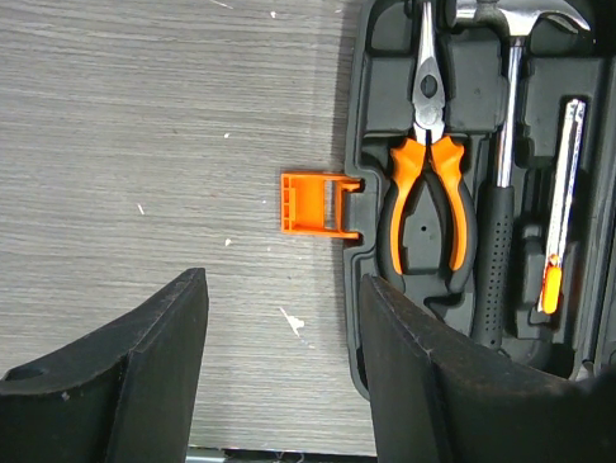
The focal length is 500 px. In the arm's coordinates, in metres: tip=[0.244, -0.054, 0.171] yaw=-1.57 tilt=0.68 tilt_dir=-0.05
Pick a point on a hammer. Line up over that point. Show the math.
Hammer: at (496, 235)
Going straight down, the gripper lands at: (273, 198)
Offset right in the picture ≈ 0.129 m
Offset up in the picture ≈ -0.016 m
Picture right, in the arm's axes = (cos(yaw), sin(yaw)) = (cos(-1.57), sin(-1.57)) = (0.001, -1.000)
Picture up, in the arm's axes = (-sin(yaw), cos(yaw)) = (1.000, 0.001)
Move = offset right * picture right + offset up * picture up = 0.129 * (0.001, -1.000) + (-0.016) * (1.000, 0.001) = (-0.016, -0.129) m
Target = tip + move = (0.244, -0.054) + (-0.016, -0.129) = (0.228, -0.183) m
Length of the move = sqrt((-0.016)^2 + (-0.129)^2) = 0.130 m
Lined up already (within 0.02 m)? 0.130 >= 0.02, so no
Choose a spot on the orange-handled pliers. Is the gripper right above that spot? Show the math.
Orange-handled pliers: at (437, 160)
Going straight down, the gripper lands at: (273, 198)
Offset right in the picture ≈ 0.090 m
Offset up in the picture ≈ 0.027 m
Picture right, in the arm's axes = (cos(yaw), sin(yaw)) = (cos(-1.57), sin(-1.57)) = (0.001, -1.000)
Picture up, in the arm's axes = (-sin(yaw), cos(yaw)) = (1.000, 0.001)
Move = offset right * picture right + offset up * picture up = 0.090 * (0.001, -1.000) + 0.027 * (1.000, 0.001) = (0.027, -0.090) m
Target = tip + move = (0.244, -0.054) + (0.027, -0.090) = (0.271, -0.144) m
Length of the move = sqrt(0.027^2 + (-0.090)^2) = 0.094 m
Lined up (within 0.02 m)? 0.094 >= 0.02, so no
